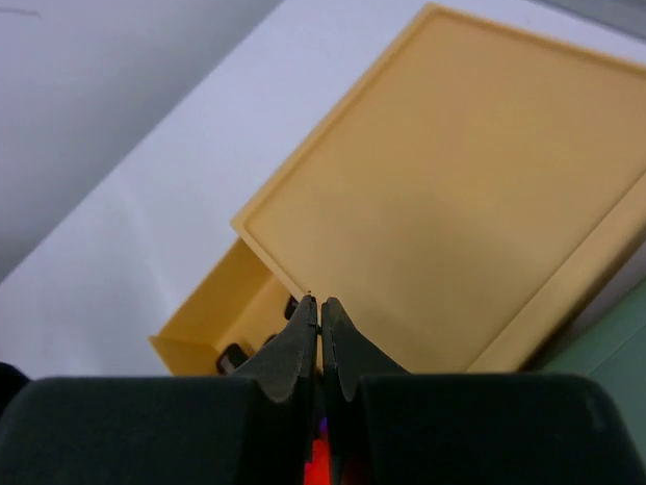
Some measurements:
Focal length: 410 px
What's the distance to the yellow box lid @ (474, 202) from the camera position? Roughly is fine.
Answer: 208 mm
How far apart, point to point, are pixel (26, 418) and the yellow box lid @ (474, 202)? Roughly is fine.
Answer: 206 mm
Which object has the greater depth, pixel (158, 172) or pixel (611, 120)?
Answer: Pixel (158, 172)
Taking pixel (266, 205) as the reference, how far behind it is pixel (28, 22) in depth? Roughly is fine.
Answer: 162 mm
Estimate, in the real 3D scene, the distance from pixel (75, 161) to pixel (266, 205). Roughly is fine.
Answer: 416 mm
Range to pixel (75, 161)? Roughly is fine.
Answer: 550 mm
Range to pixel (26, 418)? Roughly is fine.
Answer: 32 mm
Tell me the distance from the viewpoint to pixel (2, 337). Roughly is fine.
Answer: 478 mm
